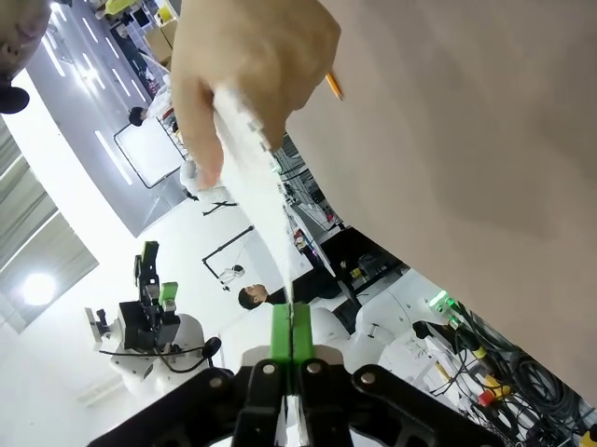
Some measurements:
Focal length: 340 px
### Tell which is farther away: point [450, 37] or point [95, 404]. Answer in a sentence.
Checking point [450, 37] against point [95, 404], the farther from the camera turns out to be point [95, 404].

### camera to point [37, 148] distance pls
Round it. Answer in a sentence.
The distance from the camera to point [37, 148] is 3.3 m.

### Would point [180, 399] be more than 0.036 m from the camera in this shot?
yes

